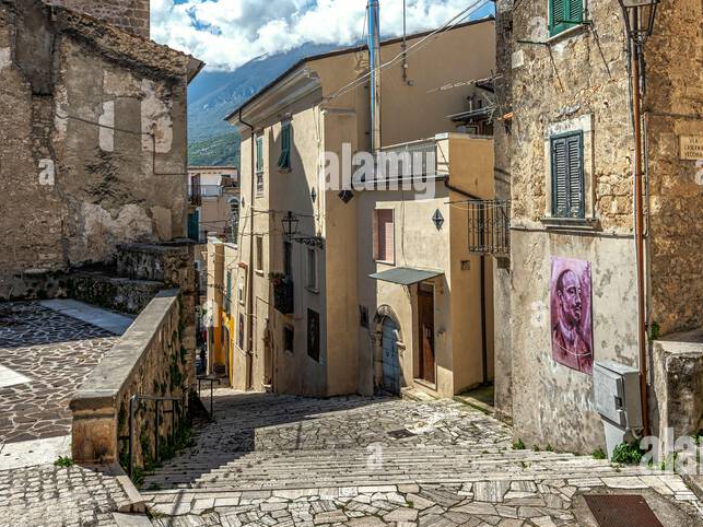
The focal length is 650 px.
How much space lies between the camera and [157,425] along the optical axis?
985cm

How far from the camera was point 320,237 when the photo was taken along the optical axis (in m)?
19.7

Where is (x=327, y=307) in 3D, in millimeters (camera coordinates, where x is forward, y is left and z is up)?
(19770, 704, -1282)

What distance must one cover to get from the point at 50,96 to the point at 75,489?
41.7 feet

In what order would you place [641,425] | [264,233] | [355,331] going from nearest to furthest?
[641,425] → [355,331] → [264,233]

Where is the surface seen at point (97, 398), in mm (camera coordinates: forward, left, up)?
(6695, 2528, -1328)

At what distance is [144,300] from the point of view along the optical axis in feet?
45.2

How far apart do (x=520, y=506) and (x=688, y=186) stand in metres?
5.37

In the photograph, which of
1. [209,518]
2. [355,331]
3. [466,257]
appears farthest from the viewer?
[355,331]

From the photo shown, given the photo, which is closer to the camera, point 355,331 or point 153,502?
point 153,502

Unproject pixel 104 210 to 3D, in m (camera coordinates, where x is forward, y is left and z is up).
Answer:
(16.65, 6.24, 1.39)

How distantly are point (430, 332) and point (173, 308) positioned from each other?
678cm

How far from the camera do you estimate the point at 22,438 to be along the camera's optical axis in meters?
7.35

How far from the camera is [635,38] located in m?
8.71

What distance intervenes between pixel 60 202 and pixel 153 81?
390cm

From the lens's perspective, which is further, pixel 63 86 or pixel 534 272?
pixel 63 86

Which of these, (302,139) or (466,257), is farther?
(302,139)

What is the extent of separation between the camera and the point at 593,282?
9.80 m

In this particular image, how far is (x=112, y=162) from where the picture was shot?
16.6 m

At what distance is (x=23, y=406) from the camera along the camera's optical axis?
841 centimetres

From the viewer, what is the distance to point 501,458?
9522 mm

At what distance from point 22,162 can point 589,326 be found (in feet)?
44.5

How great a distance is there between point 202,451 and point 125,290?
17.3 feet
